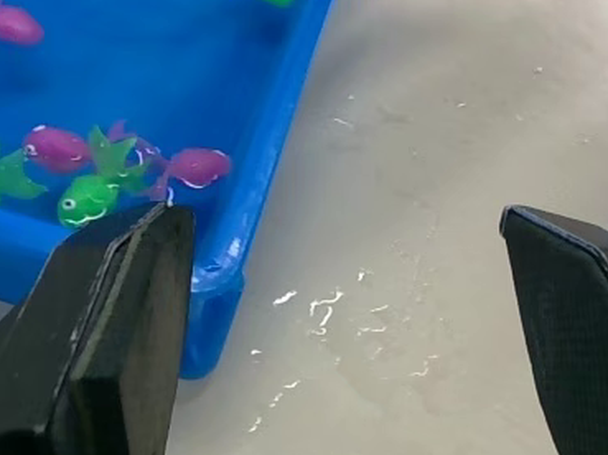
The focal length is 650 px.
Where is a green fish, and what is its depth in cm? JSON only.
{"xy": [2, 178], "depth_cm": 22.7}
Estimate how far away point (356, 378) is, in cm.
23.8
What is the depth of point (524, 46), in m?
0.385
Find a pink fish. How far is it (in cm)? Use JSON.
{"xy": [55, 149], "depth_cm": 23.4}
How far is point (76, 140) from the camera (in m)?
0.241
